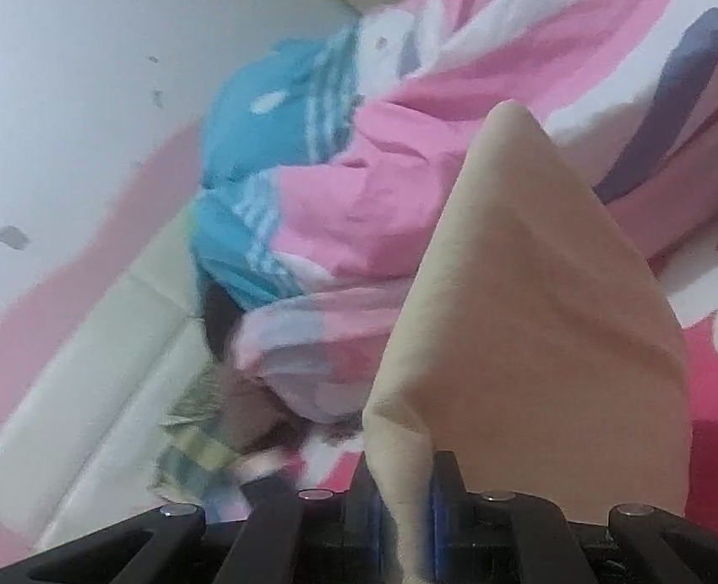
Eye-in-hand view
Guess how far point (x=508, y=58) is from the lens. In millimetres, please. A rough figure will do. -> approx. 501 mm
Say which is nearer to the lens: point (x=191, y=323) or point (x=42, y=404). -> point (x=42, y=404)
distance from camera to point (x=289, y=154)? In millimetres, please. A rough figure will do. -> approx. 831 mm
